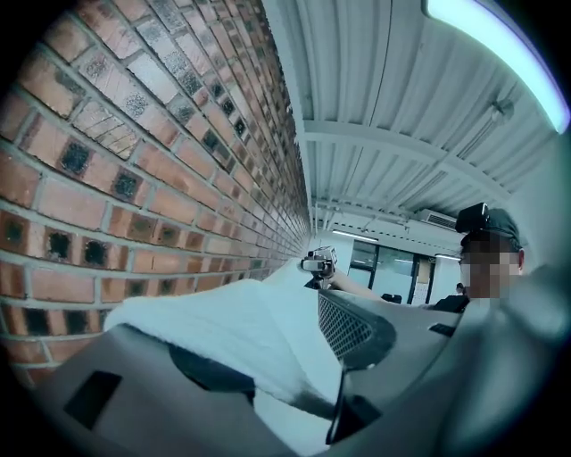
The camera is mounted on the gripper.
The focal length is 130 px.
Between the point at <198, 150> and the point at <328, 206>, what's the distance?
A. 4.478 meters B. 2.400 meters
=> B
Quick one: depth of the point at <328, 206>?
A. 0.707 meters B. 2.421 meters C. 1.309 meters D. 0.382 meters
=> B
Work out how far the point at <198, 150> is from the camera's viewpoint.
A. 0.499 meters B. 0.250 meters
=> B
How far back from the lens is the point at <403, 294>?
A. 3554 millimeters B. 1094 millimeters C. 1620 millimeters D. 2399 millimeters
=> A
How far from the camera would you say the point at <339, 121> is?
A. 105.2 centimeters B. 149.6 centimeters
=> A
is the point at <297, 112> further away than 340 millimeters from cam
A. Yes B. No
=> A
